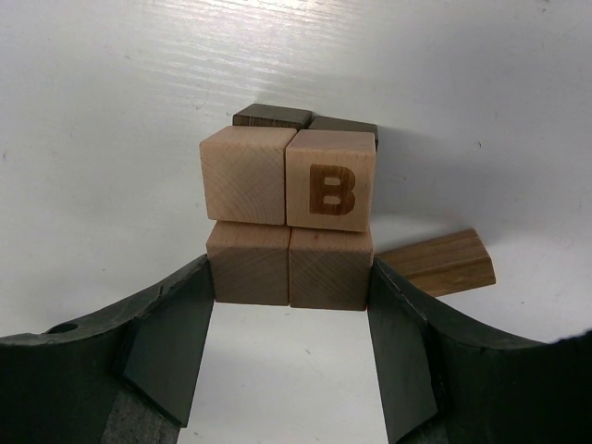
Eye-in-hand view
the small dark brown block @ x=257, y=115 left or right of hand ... left
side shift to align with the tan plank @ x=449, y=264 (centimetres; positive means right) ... 7.3
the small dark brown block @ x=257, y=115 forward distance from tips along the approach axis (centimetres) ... 4.9
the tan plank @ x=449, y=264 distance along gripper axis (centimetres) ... 1.1
